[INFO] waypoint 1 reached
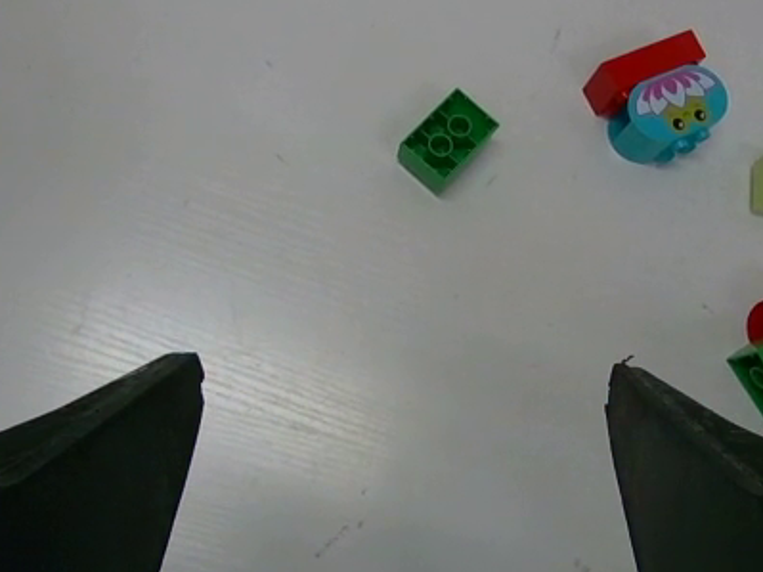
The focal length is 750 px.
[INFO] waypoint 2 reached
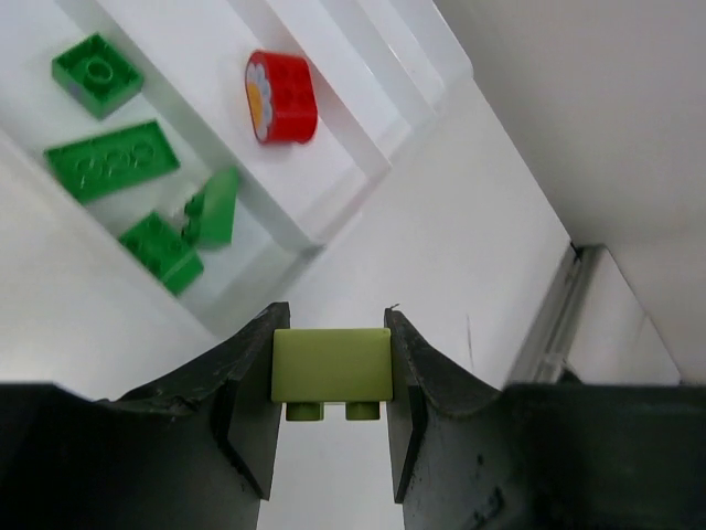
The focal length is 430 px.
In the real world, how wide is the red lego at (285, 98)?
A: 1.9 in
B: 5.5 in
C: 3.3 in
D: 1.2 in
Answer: A
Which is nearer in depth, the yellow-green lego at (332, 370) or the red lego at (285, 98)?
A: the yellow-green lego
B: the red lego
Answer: A
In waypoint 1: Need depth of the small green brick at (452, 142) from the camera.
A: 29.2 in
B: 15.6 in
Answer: B
